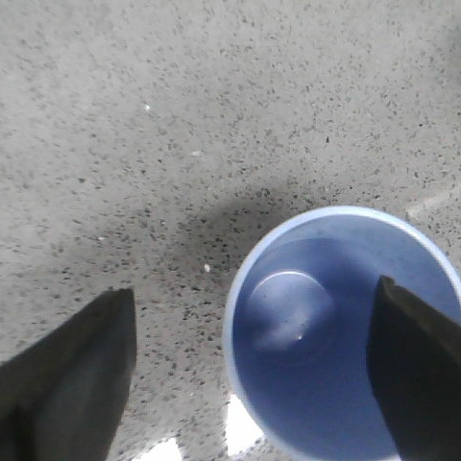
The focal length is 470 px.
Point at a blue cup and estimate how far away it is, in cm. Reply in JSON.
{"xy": [300, 304], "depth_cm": 24.4}
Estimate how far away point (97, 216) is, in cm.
24.3
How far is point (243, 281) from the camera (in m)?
0.143
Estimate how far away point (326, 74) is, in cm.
27.0
